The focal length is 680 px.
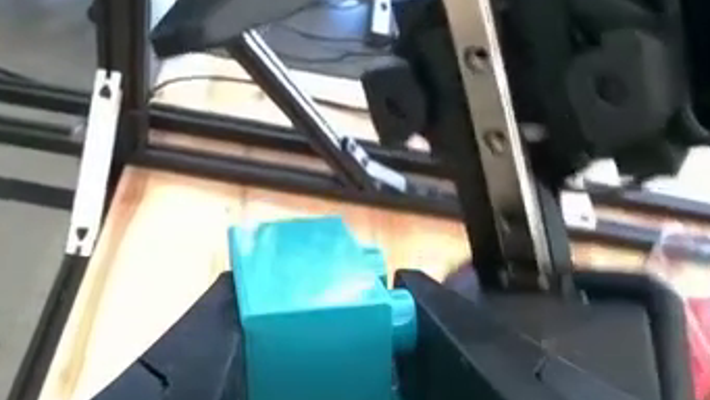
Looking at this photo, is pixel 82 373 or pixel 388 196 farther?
pixel 388 196

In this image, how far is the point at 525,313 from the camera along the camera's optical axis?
16.1 centimetres

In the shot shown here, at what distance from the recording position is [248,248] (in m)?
0.096

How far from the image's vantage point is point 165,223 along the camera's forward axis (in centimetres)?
58.4

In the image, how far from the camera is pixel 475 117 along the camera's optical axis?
16.0cm

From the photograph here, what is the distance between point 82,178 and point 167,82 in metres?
0.195

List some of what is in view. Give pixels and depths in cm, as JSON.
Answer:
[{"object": "teal plastic brick", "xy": [317, 359], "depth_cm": 8.4}]

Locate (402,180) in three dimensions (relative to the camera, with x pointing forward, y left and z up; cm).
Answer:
(65.8, -4.3, 1.9)

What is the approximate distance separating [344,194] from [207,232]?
0.137 m

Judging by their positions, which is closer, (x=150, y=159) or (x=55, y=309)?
(x=55, y=309)

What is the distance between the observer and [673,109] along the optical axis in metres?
0.156

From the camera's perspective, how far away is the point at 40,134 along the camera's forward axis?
60.4 centimetres

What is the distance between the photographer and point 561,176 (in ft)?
0.554

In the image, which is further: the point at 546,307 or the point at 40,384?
the point at 40,384

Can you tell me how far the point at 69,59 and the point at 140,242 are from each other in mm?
1581

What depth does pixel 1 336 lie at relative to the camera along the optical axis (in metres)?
1.360

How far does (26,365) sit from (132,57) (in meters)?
0.251

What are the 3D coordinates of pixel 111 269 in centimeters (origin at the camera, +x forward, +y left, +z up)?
(53.7, 20.0, -5.7)
